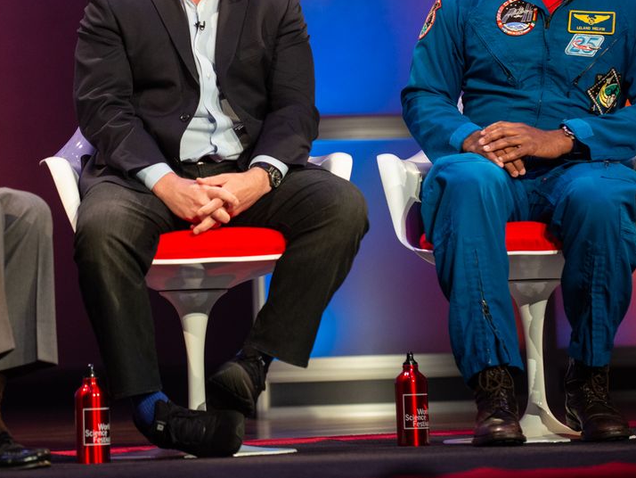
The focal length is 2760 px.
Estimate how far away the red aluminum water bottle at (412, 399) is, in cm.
683.2
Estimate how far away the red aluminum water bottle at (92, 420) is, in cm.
643.7
